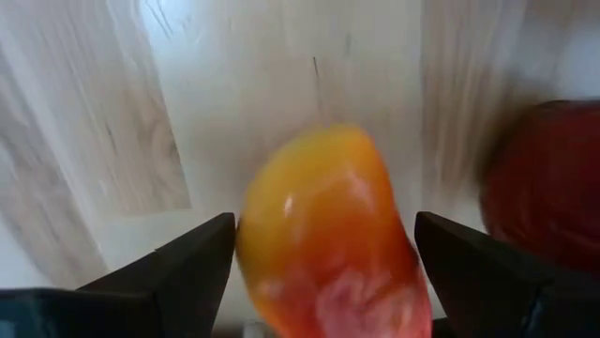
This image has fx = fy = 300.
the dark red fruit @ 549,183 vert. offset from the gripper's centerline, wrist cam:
2 centimetres up
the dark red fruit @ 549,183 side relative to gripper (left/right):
right
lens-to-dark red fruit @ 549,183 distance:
9 centimetres
